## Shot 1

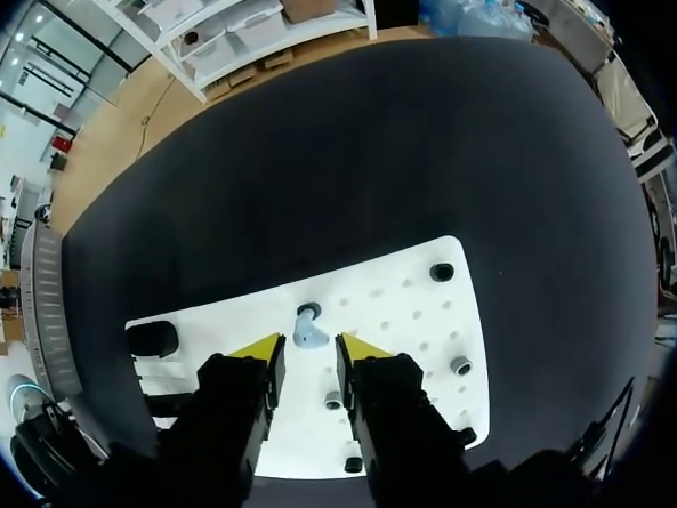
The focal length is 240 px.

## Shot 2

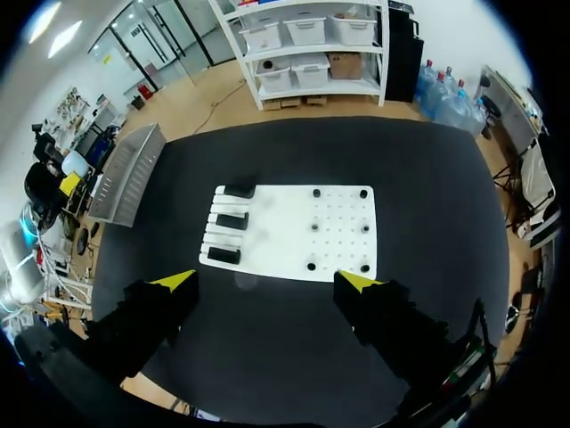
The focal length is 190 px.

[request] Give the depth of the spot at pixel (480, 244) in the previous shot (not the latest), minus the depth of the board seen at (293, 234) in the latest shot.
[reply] -15.5 cm
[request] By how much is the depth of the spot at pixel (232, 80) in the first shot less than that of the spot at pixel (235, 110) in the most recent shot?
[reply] 66.6 cm
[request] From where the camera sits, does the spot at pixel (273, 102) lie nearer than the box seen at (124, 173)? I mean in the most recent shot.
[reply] nope
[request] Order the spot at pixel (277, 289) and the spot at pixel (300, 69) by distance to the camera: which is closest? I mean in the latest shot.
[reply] the spot at pixel (277, 289)
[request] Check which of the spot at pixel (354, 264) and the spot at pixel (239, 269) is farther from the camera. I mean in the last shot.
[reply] the spot at pixel (239, 269)
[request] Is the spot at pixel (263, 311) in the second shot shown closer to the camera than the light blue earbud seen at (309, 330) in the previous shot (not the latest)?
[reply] nope
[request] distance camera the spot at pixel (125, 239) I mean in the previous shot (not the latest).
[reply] about 18.4 cm
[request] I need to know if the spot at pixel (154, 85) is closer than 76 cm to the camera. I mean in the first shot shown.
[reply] nope
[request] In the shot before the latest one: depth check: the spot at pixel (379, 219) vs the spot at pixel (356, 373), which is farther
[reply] the spot at pixel (379, 219)
